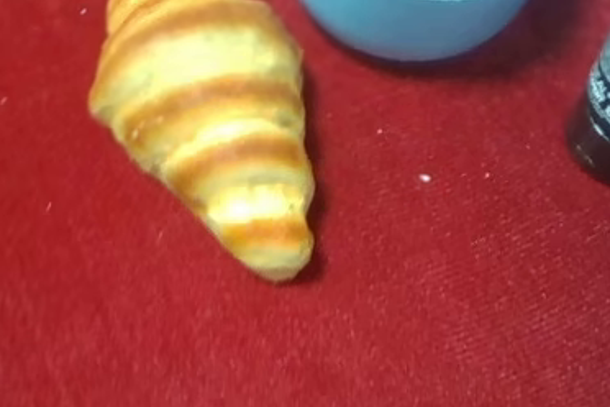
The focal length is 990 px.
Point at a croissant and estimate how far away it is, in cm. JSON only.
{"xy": [199, 77], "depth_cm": 34.2}
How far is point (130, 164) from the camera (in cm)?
37.4
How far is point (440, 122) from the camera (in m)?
0.389
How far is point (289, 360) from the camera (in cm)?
34.7
